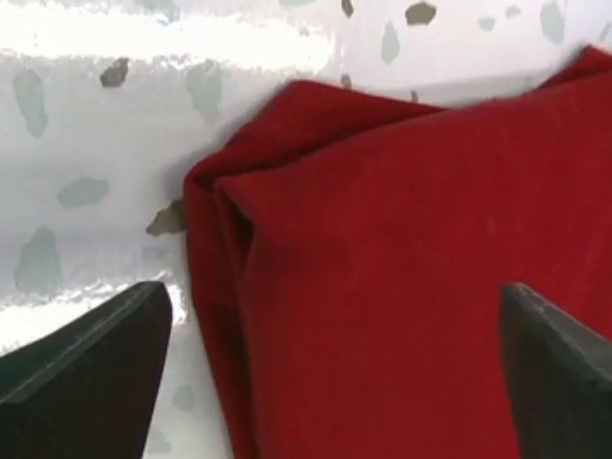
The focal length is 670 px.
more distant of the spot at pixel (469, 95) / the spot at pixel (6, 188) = the spot at pixel (469, 95)
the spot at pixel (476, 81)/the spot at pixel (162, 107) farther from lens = the spot at pixel (476, 81)
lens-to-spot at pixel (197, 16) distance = 8.0 inches
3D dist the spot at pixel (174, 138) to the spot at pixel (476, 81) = 4.8 inches
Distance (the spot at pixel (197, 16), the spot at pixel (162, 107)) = 1.2 inches
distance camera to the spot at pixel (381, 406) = 9.5 inches
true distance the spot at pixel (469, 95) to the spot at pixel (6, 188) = 6.5 inches
